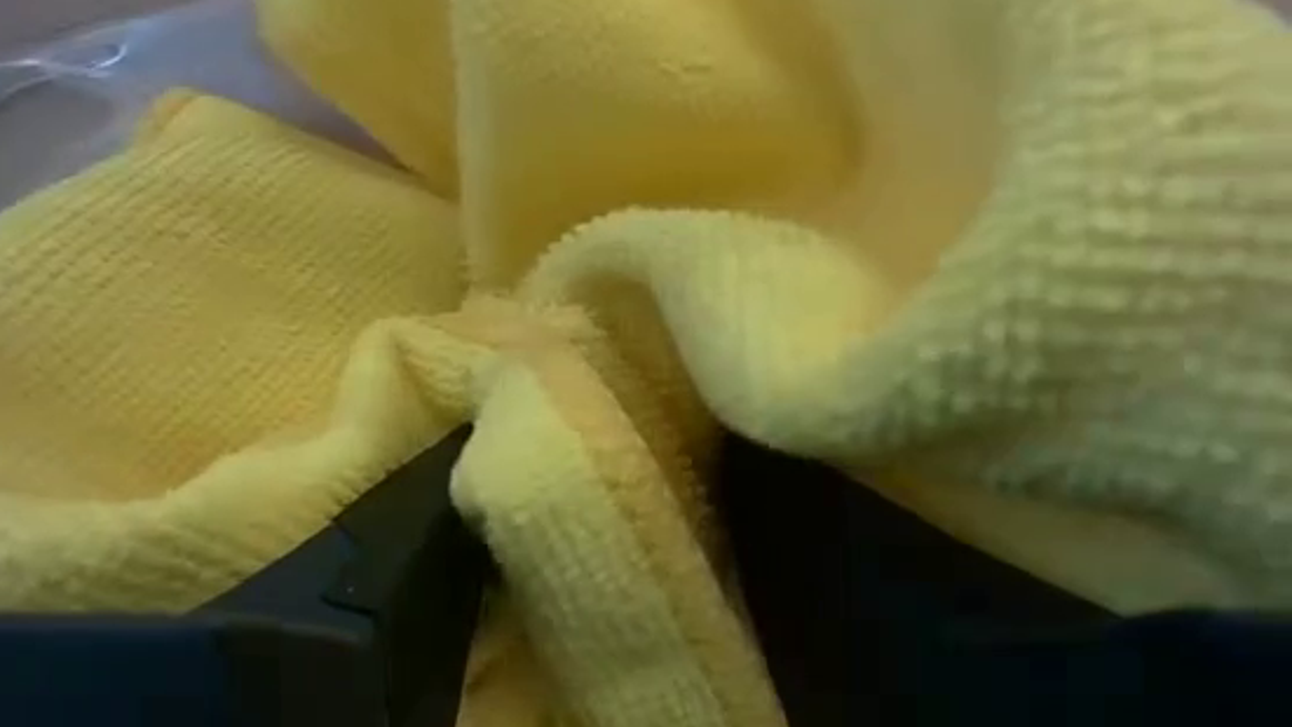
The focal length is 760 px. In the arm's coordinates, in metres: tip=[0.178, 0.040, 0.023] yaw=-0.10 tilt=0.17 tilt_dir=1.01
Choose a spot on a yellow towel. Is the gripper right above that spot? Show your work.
Yellow towel: at (566, 308)
Where the gripper would land: (617, 467)
Error right in the picture ≈ -0.008 m
Error up in the picture ≈ 0.024 m
Picture right, in the arm's axes = (cos(yaw), sin(yaw)) = (cos(-0.10), sin(-0.10)) = (0.995, -0.100)
Picture up, in the arm's axes = (-sin(yaw), cos(yaw)) = (0.100, 0.995)
Move = error right × picture right + error up × picture up = -0.008 × (0.995, -0.100) + 0.024 × (0.100, 0.995) = (-0.006, 0.025) m
New position = tip + move = (0.178, 0.040) + (-0.006, 0.025) = (0.172, 0.065) m
Distance to move = √((-0.006)² + 0.025²) = 0.026 m
Lined up (within 0.02 m)? 0.026 ≥ 0.02, so no
